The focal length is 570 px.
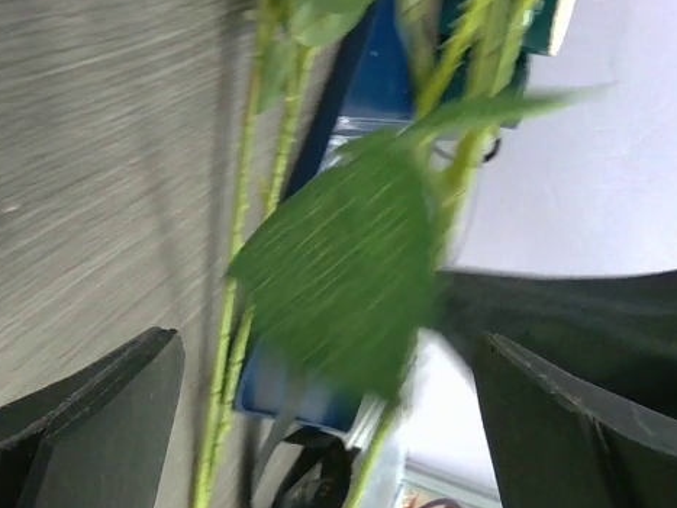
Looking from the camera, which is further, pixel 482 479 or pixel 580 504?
pixel 482 479

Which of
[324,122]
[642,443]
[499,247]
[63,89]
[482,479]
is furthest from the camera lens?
[482,479]

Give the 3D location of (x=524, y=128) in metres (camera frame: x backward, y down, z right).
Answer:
(-0.549, -0.120, 0.179)

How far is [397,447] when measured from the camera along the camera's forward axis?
76.5 centimetres

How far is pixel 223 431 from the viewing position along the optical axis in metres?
0.297

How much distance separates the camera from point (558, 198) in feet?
1.869

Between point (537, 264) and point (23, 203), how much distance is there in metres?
0.546

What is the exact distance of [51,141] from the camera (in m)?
0.170

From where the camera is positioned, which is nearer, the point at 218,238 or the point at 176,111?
the point at 176,111

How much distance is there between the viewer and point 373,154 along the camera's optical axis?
0.454 ft

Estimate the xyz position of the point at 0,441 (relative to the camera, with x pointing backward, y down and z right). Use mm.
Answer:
(-74, 25, -45)

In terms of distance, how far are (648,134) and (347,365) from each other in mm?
486

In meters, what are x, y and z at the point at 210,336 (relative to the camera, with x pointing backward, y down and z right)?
(-0.275, 0.040, -0.062)

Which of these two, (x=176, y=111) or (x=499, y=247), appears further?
(x=499, y=247)

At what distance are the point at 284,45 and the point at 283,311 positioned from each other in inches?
5.44

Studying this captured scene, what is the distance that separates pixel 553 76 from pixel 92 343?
464mm

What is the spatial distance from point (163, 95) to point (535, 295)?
148 mm

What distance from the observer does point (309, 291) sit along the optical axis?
0.135 meters

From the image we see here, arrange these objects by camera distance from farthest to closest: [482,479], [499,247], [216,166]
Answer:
[482,479] > [499,247] > [216,166]

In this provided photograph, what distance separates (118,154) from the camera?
19.5cm

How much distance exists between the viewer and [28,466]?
0.073 metres

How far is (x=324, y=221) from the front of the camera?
13.7 centimetres

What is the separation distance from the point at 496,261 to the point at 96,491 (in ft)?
1.910
